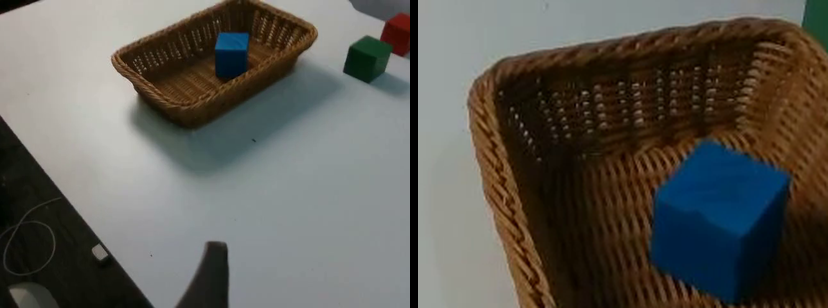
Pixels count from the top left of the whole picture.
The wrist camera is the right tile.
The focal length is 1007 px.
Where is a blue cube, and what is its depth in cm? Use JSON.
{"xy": [720, 220], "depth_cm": 47.4}
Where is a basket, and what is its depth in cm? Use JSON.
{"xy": [540, 279], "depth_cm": 45.3}
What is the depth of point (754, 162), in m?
0.500
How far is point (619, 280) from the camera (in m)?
0.523
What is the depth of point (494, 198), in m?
0.488
